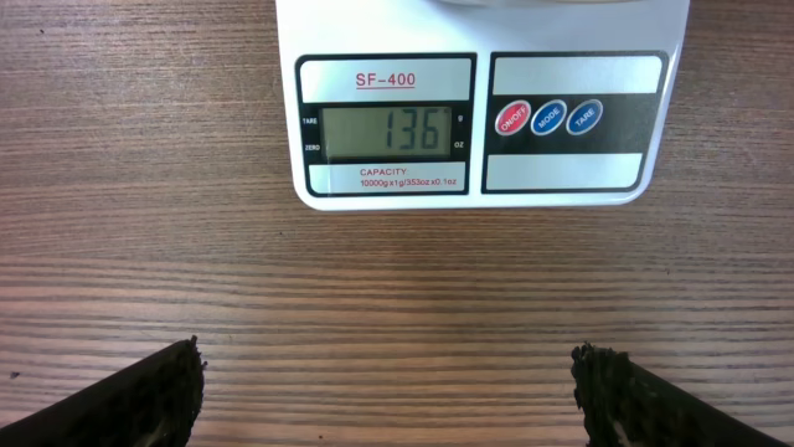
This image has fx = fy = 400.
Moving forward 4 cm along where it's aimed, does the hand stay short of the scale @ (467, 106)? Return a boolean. True
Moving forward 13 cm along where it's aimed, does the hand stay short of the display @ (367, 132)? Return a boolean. False
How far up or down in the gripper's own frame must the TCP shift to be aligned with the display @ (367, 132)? Move the gripper 1.4 in up.
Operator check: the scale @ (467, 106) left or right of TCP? Pretty sure it's right.
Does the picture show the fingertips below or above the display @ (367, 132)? In the picture, the fingertips are below the display @ (367, 132).
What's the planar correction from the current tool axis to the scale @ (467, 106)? You'd move 1.1 in to the right and 1.8 in up.
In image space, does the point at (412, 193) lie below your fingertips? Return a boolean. False.
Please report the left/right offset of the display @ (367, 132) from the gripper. Should be 0.5 in to the left.
